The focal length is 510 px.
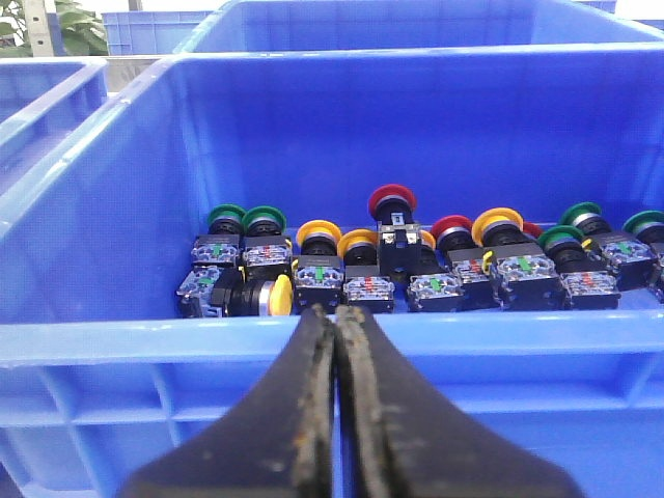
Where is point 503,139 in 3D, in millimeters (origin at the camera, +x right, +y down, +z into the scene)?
(142, -74, 427)

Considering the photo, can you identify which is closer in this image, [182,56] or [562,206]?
[182,56]

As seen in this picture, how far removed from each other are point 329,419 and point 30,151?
262mm

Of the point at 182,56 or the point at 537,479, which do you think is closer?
the point at 537,479

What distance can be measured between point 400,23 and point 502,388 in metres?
0.595

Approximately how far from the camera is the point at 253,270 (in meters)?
0.377

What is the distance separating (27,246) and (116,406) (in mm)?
84

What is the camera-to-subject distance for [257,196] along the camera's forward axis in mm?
448

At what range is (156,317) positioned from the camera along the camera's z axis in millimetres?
324

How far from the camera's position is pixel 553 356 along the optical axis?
14.1 cm

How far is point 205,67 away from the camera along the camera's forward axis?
1.295 ft

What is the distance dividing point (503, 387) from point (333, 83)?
0.301 m

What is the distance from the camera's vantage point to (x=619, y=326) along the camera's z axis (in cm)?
13.6

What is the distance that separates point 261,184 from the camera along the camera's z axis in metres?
0.442

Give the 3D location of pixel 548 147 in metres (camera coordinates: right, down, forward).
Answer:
(0.181, -0.067, 0.432)

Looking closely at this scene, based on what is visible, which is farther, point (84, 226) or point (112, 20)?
point (112, 20)

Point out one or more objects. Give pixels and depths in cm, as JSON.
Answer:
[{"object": "red button", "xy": [393, 200], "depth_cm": 40.4}, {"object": "yellow button", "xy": [319, 234], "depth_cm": 40.8}]

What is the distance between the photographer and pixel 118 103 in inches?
11.82
